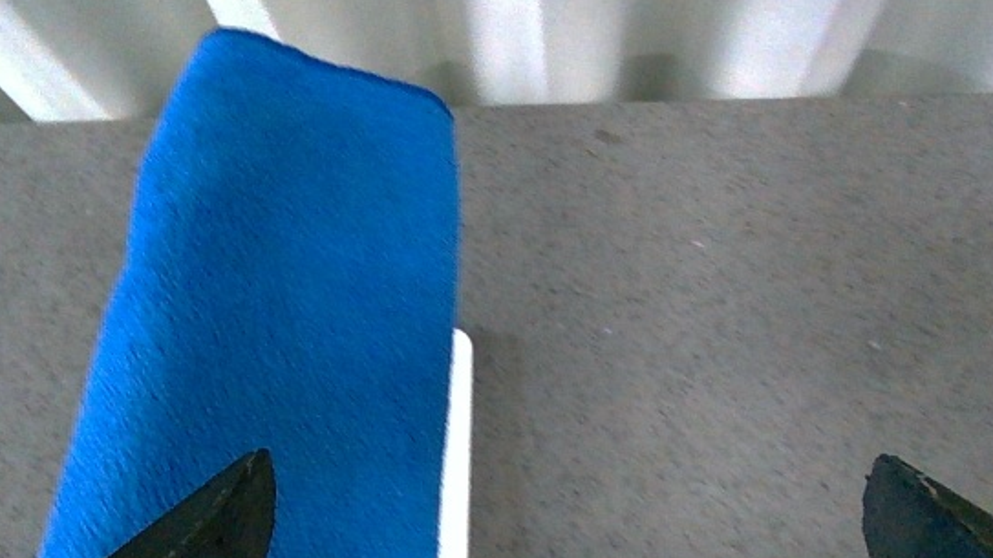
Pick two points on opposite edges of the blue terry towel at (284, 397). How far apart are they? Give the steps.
Real size ≈ 10.5 cm
Edge pixels: (86, 383), (445, 409)
Size in the image = √((445 - 86)² + (409 - 383)²) = 360 px
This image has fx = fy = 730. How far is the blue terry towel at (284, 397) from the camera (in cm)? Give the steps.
Distance from the camera = focal length × real size / size in the image = 730 × 10.5 / 360 = 21.3 cm
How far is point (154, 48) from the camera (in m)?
0.46
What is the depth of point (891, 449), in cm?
33.5
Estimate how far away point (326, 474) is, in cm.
21.2
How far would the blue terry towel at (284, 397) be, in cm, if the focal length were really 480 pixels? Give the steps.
Distance from the camera = focal length × real size / size in the image = 480 × 10.5 / 360 = 14.0 cm
